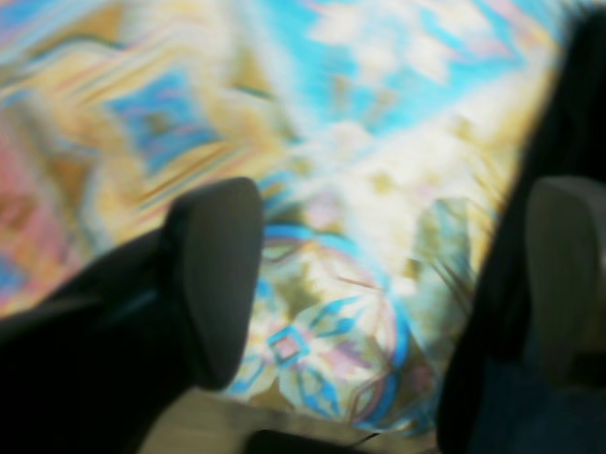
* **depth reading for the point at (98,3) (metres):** 0.183
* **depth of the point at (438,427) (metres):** 0.176
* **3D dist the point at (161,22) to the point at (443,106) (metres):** 0.098
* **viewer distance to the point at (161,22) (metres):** 0.180
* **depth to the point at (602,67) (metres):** 0.155
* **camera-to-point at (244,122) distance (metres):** 0.179
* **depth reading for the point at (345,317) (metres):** 0.178
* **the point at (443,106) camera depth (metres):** 0.166
